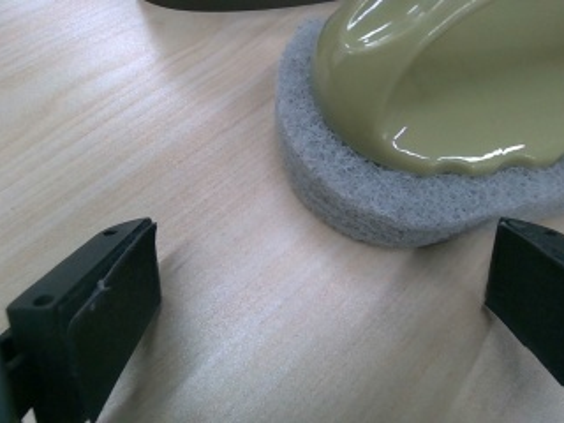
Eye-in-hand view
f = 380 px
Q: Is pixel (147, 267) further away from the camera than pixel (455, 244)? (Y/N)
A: N.
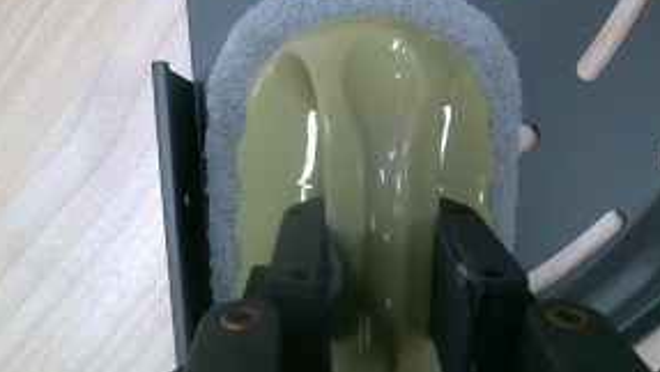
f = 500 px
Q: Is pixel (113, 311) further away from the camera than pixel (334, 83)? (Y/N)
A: Y.
